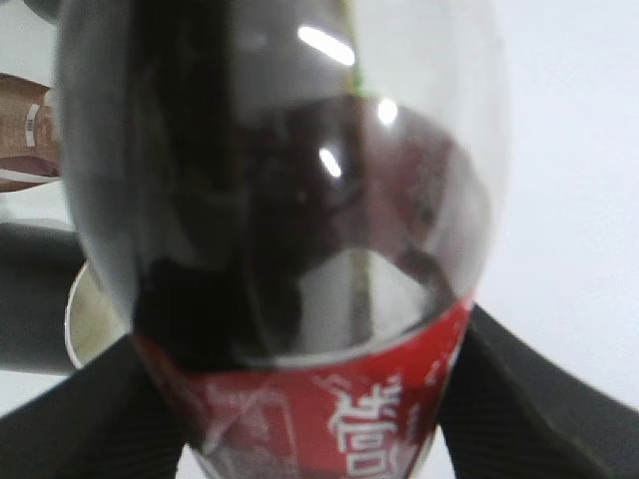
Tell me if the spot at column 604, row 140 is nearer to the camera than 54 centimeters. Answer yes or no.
yes
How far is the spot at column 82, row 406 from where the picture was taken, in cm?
About 7.1 centimeters.
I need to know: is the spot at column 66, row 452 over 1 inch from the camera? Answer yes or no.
yes
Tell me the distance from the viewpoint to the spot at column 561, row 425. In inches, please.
Around 2.6 inches.
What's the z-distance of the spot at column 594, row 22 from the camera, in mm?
Maybe 226 millimeters.
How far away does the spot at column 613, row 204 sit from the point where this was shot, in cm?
Estimated at 24.8 centimeters.
